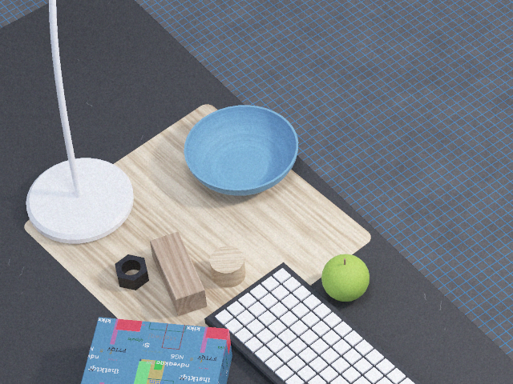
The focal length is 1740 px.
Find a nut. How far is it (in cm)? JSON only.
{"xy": [128, 266], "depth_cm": 222.9}
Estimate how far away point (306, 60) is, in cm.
339.4
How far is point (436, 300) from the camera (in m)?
2.174
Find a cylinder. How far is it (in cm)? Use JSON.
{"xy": [228, 266], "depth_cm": 219.1}
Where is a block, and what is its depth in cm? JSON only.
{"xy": [178, 274], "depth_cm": 218.2}
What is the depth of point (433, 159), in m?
3.205
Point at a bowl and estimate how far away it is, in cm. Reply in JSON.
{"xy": [241, 150], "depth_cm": 235.4}
